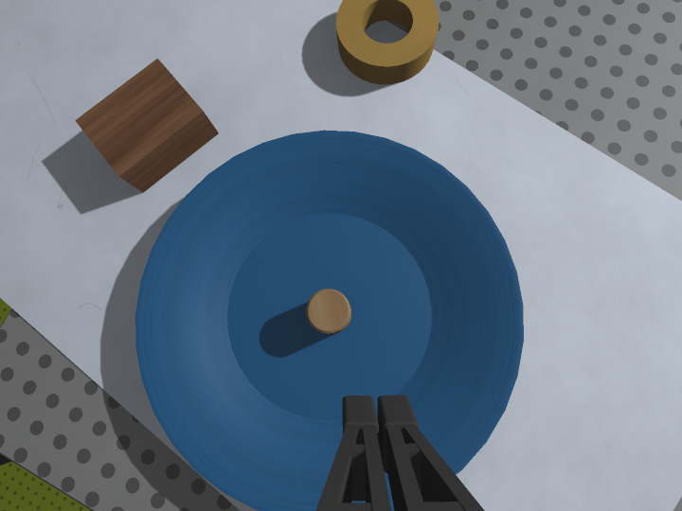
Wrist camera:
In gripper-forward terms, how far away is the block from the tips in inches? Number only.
5.6
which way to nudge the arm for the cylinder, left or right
left
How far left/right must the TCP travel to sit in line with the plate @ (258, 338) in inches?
left: 2.2
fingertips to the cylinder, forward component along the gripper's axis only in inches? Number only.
4.2
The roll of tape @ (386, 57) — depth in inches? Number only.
10.4
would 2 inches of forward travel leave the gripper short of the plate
yes
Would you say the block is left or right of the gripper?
left
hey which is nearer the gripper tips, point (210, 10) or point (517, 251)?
point (517, 251)
